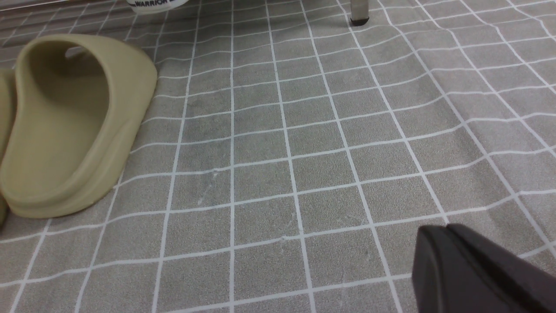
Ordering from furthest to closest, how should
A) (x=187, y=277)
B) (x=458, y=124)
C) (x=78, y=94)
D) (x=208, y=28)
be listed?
1. (x=208, y=28)
2. (x=78, y=94)
3. (x=458, y=124)
4. (x=187, y=277)

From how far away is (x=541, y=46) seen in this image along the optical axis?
39.8 cm

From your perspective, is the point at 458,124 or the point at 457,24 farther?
the point at 457,24

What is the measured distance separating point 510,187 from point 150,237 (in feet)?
0.856

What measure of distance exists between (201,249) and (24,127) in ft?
0.673

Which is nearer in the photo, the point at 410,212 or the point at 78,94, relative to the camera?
the point at 410,212

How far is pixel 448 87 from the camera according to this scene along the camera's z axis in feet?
1.217

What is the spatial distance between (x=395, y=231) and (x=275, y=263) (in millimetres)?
83

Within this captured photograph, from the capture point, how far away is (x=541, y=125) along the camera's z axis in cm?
31.9

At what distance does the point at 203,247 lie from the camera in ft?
0.913

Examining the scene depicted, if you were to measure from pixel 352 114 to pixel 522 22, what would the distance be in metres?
0.239

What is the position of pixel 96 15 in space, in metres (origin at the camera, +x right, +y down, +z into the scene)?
(-0.299, -0.234, 0.625)

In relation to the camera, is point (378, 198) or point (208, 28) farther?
point (208, 28)

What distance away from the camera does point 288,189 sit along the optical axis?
30.6 centimetres

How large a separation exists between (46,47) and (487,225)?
1.358 ft

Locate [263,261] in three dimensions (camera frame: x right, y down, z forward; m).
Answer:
(-0.015, 0.065, 0.264)

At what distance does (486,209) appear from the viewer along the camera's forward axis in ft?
0.883

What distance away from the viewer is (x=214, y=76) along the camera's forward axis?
0.441 m

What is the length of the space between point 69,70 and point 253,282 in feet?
1.087

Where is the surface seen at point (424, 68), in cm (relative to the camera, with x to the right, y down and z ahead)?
(13.9, -9.6, 39.9)

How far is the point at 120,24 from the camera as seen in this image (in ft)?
1.927

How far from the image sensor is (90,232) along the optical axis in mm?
303

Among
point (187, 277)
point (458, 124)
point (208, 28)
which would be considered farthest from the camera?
point (208, 28)
